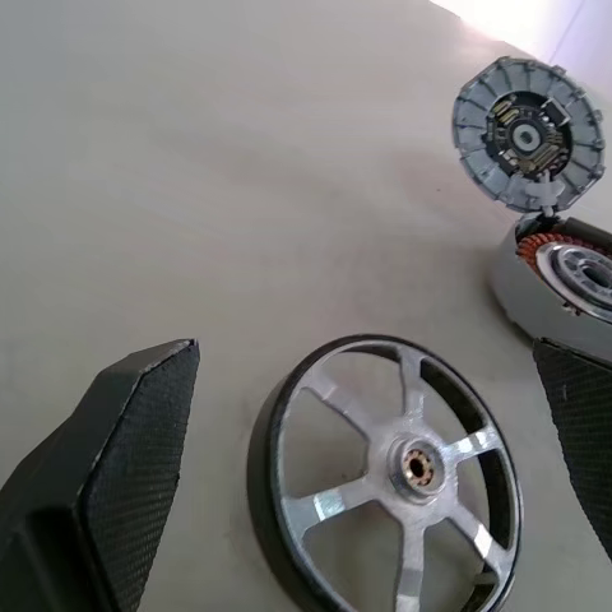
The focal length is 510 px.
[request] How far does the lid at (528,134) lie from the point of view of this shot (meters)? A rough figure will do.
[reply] 0.25 m.
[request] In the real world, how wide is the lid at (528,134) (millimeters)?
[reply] 78 mm.
